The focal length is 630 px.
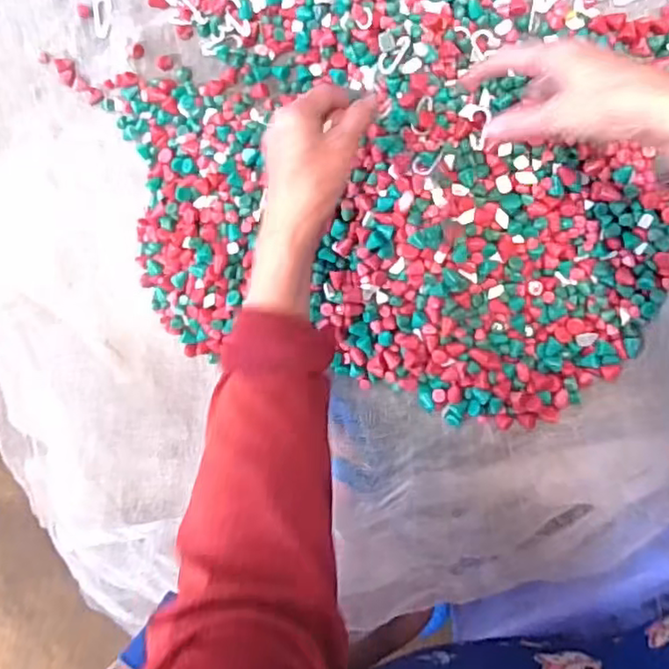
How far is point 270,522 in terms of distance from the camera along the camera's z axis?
357 mm

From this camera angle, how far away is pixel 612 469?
1.705ft

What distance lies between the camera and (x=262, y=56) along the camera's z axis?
1.742 feet

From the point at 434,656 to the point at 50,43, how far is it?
0.601 metres

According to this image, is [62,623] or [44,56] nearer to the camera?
[44,56]

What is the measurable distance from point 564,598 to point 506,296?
9.93 inches

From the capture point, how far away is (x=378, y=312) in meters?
0.548

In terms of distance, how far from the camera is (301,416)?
37.6 cm

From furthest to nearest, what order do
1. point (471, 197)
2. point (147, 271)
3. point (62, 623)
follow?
point (62, 623) > point (147, 271) > point (471, 197)

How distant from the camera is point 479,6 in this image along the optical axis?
1.541 feet

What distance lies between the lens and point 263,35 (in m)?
0.521

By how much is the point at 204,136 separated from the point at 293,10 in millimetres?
136

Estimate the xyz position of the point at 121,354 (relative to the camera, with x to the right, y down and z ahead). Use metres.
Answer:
(-0.194, 0.010, 0.613)

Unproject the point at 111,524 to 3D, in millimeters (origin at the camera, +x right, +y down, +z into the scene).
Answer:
(-190, 155, 603)

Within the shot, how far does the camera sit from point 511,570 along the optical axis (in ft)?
1.731

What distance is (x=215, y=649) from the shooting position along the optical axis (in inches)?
12.70

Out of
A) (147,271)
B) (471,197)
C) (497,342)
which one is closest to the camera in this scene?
(471,197)

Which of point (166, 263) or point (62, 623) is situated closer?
point (166, 263)

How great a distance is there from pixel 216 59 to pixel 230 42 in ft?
0.065

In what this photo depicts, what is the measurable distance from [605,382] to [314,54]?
372mm

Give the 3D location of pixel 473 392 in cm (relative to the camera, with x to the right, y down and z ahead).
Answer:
(12.1, 4.3, 54.7)

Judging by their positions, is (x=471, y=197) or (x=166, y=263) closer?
(x=471, y=197)

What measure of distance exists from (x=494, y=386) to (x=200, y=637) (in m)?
0.303
